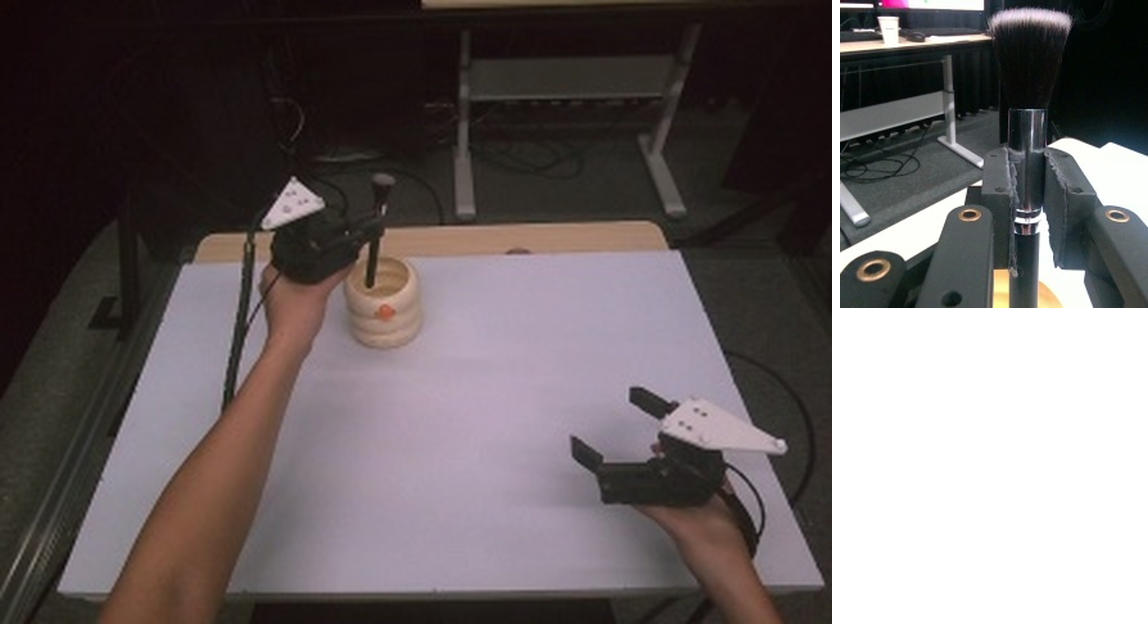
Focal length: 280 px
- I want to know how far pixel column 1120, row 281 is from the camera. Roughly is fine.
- 53 mm
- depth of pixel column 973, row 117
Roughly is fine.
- 2421 mm
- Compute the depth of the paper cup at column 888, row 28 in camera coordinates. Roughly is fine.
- 1043 mm
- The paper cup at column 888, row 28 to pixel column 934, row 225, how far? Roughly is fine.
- 920 mm
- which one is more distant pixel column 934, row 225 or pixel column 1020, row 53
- pixel column 934, row 225
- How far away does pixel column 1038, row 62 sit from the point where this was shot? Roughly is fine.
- 87 mm
